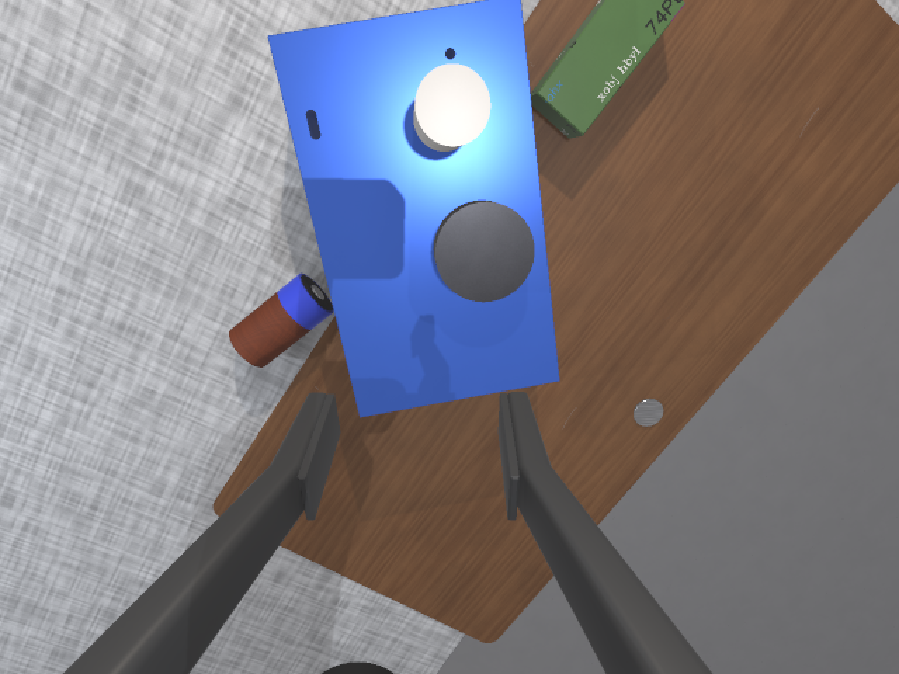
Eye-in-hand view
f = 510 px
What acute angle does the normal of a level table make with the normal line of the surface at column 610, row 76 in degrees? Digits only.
0
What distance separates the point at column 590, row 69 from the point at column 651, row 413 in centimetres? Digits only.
24.9
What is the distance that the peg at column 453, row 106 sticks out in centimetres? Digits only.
5.3
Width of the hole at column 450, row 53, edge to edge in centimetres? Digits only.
0.5
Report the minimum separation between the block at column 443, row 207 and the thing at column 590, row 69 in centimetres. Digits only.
1.2
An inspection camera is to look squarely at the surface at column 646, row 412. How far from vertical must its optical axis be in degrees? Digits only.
0
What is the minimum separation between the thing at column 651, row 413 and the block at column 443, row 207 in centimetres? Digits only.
9.6
